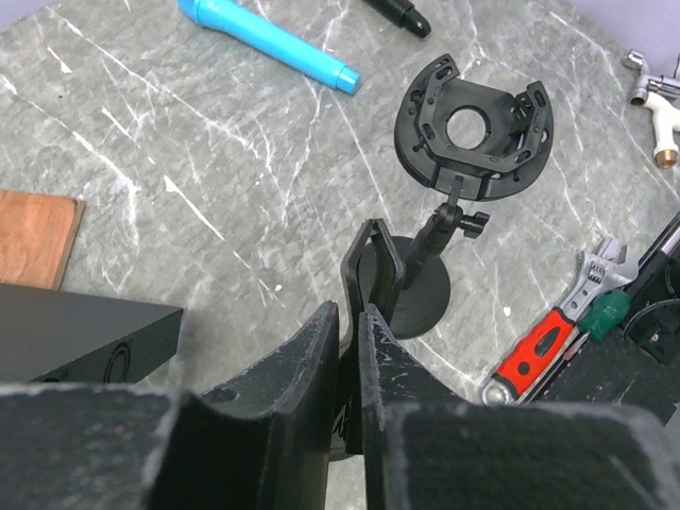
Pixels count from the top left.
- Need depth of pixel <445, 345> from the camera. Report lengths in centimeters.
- around 46.8 centimeters
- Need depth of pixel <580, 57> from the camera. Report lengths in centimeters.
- around 61.4 centimeters
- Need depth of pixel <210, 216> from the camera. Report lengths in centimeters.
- around 49.5 centimeters
